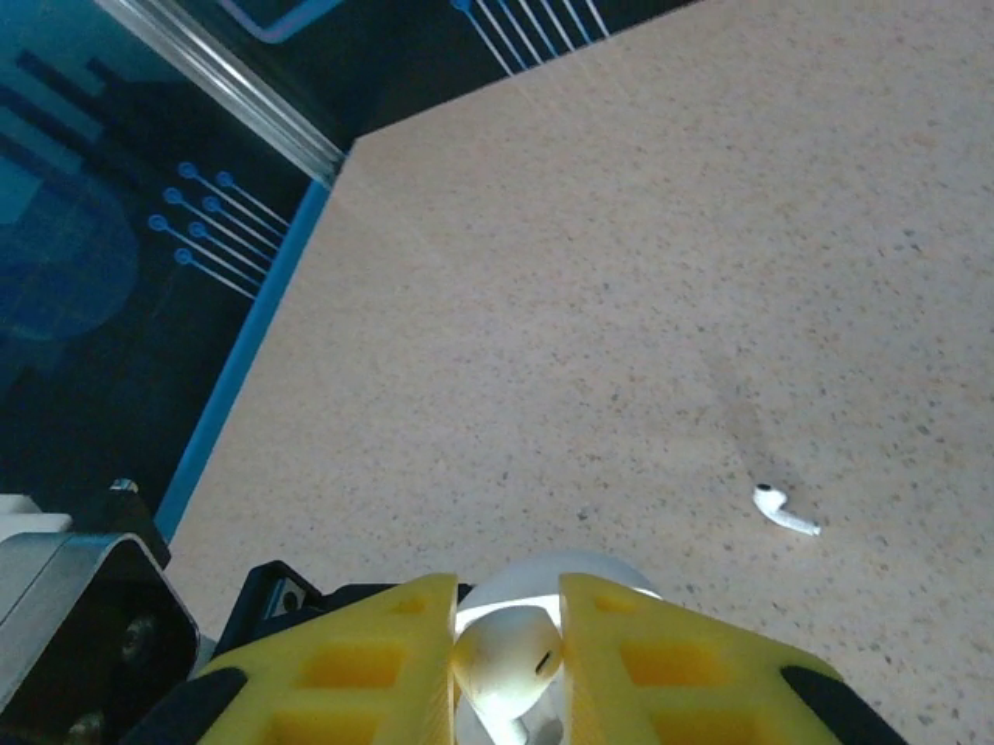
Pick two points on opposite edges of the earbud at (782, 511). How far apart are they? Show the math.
True span ≈ 2.9 cm
Opposite edges: (757, 487), (806, 534)
Span in pixels = √((806 − 757)² + (534 − 487)²) = 68 px
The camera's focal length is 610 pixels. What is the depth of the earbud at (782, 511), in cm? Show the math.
Distance from the camera = focal length × true span ÷ span in pixels = 610 × 2.9 ÷ 68 = 26.0 cm
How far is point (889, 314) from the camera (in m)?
0.290
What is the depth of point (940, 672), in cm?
22.3
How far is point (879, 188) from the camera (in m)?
0.321
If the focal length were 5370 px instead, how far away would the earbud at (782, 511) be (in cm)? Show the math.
Distance from the camera = focal length × true span ÷ span in pixels = 5370 × 2.9 ÷ 68 = 229.0 cm
